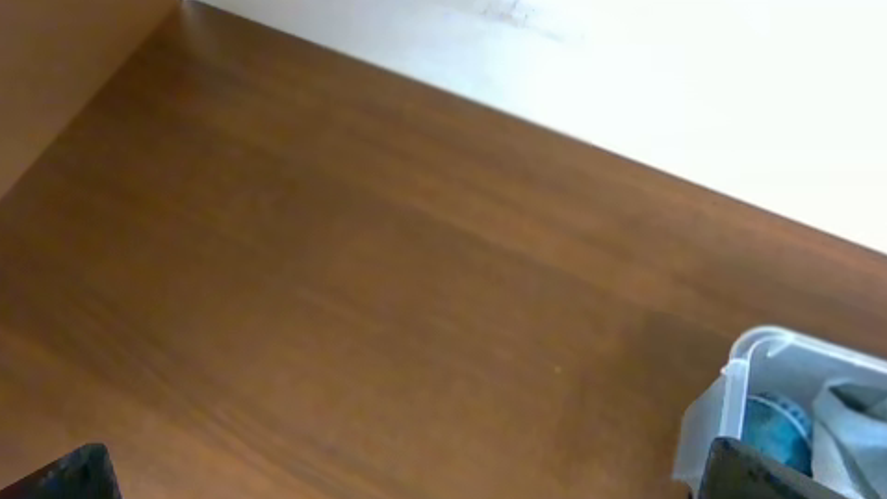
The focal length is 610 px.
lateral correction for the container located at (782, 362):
right
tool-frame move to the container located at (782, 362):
right 241 mm, down 162 mm and forward 257 mm
